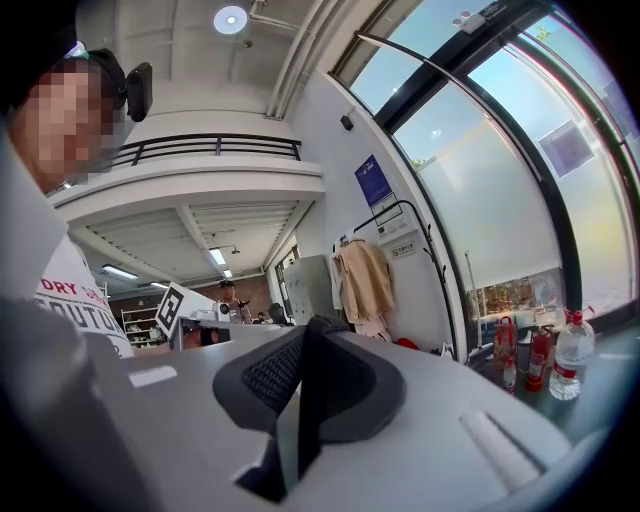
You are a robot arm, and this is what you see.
The beige coat — how long is it?
~0.72 m
What is the depth value of the beige coat?
~1.37 m
